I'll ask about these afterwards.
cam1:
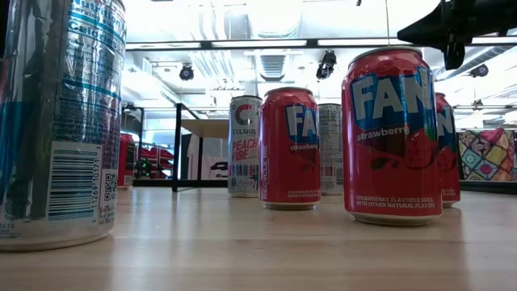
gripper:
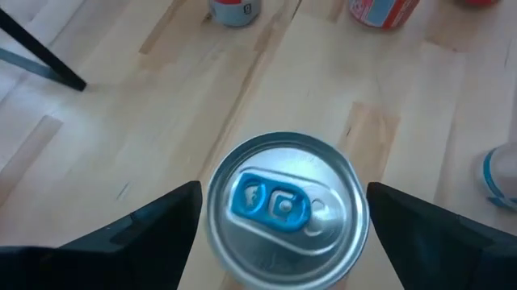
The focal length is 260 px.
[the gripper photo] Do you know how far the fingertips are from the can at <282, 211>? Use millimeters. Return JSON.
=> {"estimate_mm": 25}
